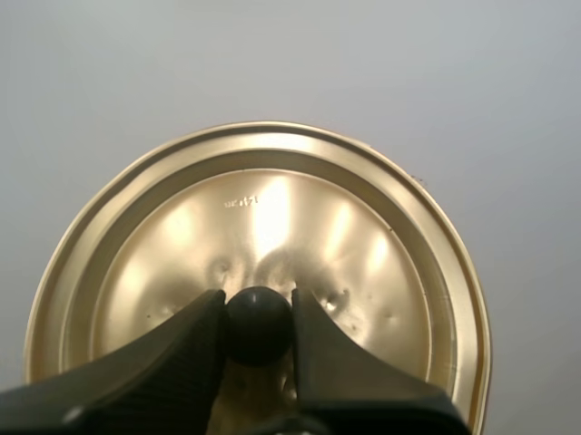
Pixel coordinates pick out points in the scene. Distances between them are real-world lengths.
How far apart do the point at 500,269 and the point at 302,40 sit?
0.260 metres

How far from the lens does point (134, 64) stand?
0.991 ft

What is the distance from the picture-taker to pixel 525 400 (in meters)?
0.285

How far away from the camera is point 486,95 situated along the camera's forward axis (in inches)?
12.17

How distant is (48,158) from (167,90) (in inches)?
4.37

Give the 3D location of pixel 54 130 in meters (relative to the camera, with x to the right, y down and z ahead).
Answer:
(-0.201, -0.072, 0.289)

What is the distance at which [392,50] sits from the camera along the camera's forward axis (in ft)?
1.024

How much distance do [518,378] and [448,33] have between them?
0.995 feet

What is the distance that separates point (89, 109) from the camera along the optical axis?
29.3cm

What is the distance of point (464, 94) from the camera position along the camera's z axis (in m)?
0.309

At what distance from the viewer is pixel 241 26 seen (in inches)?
12.26

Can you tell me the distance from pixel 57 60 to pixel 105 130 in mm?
78

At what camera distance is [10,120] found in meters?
0.289

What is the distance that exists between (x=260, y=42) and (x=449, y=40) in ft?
0.557

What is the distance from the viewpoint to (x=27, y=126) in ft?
0.947

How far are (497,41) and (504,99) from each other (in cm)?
5.5

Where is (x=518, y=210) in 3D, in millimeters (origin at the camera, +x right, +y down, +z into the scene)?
(188, -5, 297)

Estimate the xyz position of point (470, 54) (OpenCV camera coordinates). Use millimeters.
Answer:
(156, -146, 314)
